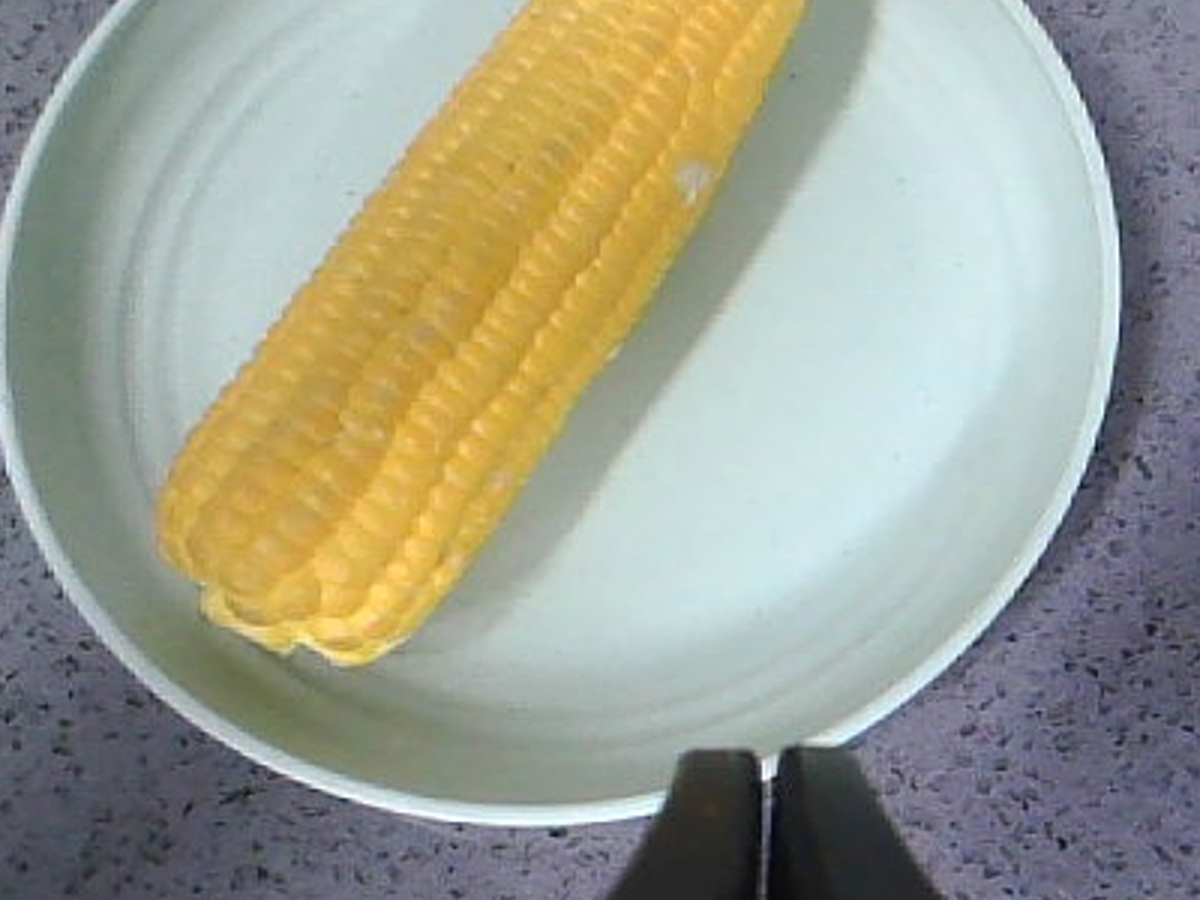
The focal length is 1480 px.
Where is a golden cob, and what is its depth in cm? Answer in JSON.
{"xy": [388, 421], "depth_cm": 22.6}
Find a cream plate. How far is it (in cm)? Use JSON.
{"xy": [820, 466], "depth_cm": 27.0}
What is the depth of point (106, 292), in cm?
27.2
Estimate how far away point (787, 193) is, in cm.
28.7
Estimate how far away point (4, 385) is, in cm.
25.3
